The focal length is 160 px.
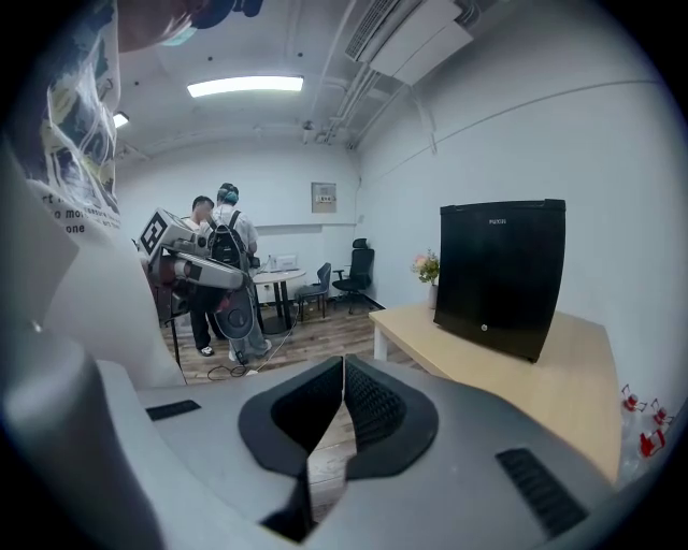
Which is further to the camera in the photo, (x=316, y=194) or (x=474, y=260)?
(x=316, y=194)

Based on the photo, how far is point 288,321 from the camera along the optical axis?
211.4 centimetres

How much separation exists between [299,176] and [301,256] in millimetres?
1452

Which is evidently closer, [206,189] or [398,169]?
[398,169]

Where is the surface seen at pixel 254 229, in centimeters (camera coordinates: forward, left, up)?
(132.7, 81.9, 42.3)

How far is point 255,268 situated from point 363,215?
217.0cm

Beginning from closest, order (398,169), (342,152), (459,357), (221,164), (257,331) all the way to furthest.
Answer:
1. (459,357)
2. (257,331)
3. (398,169)
4. (221,164)
5. (342,152)

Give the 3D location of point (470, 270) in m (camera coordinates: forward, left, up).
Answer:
(0.472, -0.423, 0.020)

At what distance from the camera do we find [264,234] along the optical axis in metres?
2.650

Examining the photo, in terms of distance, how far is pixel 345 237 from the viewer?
3080mm

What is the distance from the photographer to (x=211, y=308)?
196mm

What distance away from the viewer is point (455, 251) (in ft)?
1.686

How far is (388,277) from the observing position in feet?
7.887

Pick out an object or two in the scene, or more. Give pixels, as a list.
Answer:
- fridge [501, 278]

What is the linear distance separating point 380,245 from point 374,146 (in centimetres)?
166.5

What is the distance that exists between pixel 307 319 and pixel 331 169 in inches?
106.82

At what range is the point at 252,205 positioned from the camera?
8.034ft

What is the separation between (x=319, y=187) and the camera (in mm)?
2741
